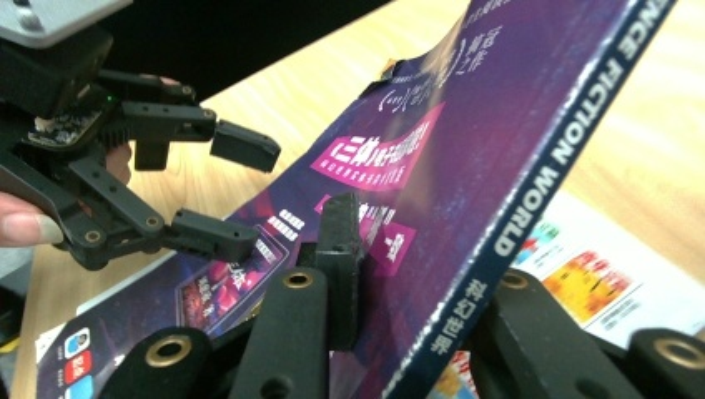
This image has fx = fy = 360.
Of the glossy purple magazine near (466, 167) and the point at (137, 334), the one in front from the camera's view is the glossy purple magazine near (466, 167).
The point at (363, 75) is at a depth of three hundred twenty-nine millimetres.
A string stretched from the point at (394, 24) to the glossy purple magazine near (466, 167) would measure three hundred fifty-four millimetres.
Seen from the camera, the point at (394, 24) lies at a depth of three hundred seventy-six millimetres.
